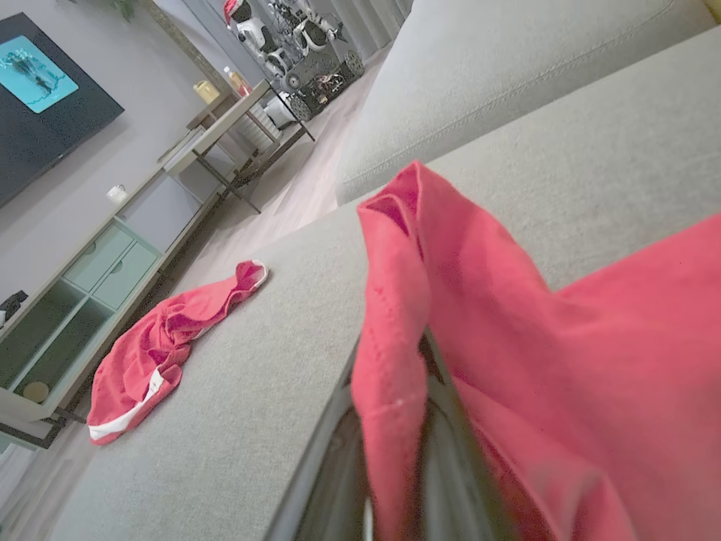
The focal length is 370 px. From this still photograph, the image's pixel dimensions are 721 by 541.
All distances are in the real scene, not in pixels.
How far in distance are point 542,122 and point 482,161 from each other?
0.055m

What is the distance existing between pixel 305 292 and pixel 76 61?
320.2cm

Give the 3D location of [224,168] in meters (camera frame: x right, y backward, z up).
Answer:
(-1.009, -2.927, 0.757)

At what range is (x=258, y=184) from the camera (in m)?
2.803

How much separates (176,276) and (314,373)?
8.246 feet

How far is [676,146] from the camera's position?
0.183m

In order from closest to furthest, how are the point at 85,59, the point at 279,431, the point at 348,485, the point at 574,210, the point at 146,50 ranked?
the point at 348,485, the point at 574,210, the point at 279,431, the point at 85,59, the point at 146,50

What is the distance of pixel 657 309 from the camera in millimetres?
120

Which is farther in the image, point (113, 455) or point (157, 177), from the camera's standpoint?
point (157, 177)

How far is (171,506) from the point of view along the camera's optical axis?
10.68 inches

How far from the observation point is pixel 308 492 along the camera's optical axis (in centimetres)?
5.8

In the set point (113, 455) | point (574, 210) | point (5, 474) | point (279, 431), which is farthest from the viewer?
point (5, 474)

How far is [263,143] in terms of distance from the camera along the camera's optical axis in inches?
133.96

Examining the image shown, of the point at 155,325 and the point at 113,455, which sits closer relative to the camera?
the point at 113,455

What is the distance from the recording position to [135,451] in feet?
1.211

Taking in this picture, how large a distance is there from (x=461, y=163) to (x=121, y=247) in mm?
2301

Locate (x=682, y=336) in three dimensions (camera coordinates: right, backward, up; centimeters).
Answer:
(10.4, -10.8, -2.1)

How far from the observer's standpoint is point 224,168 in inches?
115.27

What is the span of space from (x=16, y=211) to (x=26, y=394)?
39.66 inches

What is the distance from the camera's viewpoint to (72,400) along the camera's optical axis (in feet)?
6.291

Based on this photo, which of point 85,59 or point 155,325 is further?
point 85,59

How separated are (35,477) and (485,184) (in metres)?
2.353

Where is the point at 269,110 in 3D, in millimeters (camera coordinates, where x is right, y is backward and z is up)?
(-826, -3578, 1454)
